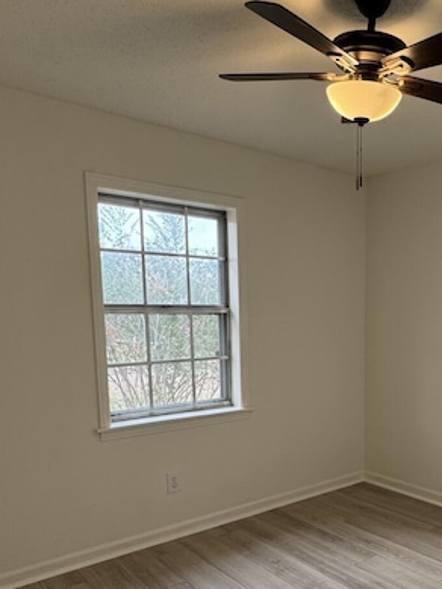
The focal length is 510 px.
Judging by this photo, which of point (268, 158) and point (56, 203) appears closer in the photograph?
point (56, 203)

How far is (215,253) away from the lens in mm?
3566

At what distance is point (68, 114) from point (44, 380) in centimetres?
140

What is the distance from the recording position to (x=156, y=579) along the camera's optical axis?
264 cm

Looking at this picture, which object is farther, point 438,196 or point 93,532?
point 438,196

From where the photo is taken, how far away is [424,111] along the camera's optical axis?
279cm

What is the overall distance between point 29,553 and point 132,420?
88 centimetres

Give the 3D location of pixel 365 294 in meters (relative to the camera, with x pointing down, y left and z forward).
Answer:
(0.02, -1.21, 4.14)

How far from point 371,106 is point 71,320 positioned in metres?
1.91

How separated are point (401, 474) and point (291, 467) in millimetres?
908

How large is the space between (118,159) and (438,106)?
1.76 m

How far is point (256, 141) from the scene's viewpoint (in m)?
3.50

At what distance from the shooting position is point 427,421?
3.52 meters

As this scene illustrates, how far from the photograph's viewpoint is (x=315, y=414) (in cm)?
383

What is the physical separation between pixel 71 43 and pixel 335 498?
3.16 metres

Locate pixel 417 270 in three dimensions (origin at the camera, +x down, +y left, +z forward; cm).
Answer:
(-16, -147, 370)

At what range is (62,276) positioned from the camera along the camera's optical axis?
9.80 feet

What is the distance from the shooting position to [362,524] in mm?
3118

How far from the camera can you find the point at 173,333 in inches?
132

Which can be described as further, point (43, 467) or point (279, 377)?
point (279, 377)

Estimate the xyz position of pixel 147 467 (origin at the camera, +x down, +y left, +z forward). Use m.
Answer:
(1.08, 0.43, 3.13)
